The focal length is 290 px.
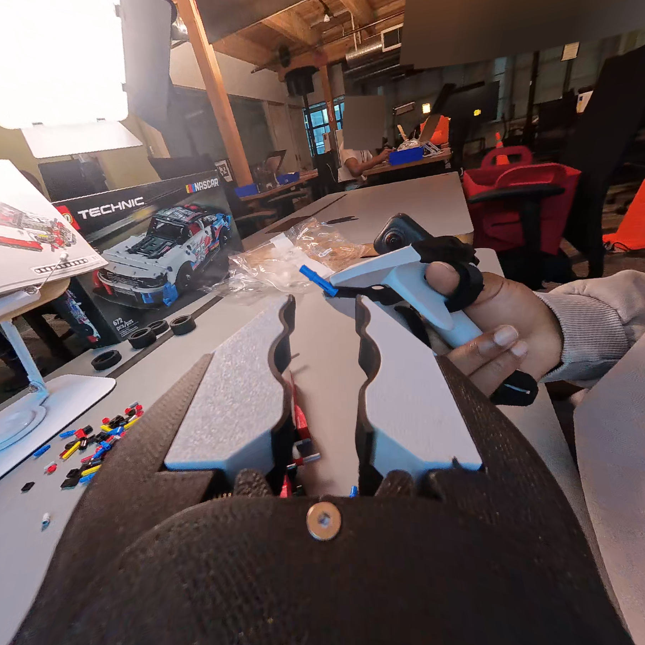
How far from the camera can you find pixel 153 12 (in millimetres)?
448

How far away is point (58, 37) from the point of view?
0.438m

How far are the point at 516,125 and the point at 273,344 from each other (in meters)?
6.431

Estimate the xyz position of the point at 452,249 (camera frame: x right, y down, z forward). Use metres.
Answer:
(0.088, -0.049, 0.193)

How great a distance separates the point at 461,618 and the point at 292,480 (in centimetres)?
23.1

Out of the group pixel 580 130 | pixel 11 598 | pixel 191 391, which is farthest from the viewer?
pixel 580 130

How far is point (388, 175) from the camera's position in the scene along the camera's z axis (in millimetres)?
2715

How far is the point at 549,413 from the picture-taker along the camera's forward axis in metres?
0.253

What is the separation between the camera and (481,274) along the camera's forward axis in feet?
0.645

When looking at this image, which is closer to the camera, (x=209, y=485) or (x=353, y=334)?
(x=209, y=485)

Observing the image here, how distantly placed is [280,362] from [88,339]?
648 mm

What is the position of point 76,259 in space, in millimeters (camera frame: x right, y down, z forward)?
(-387, -99, 457)

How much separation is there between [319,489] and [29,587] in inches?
9.11

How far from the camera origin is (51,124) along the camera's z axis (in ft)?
1.739

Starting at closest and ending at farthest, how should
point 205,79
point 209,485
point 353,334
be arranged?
point 209,485
point 353,334
point 205,79

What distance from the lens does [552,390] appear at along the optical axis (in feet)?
0.911

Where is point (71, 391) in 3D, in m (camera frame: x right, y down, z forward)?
(-0.391, 0.108, 0.451)

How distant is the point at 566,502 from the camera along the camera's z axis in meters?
0.056

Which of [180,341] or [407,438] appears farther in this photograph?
[180,341]

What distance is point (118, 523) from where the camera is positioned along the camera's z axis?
0.174 feet

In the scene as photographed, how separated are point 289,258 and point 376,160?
253.1cm

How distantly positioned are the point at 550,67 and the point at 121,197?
6.558 metres

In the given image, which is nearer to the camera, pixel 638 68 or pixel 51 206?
pixel 51 206
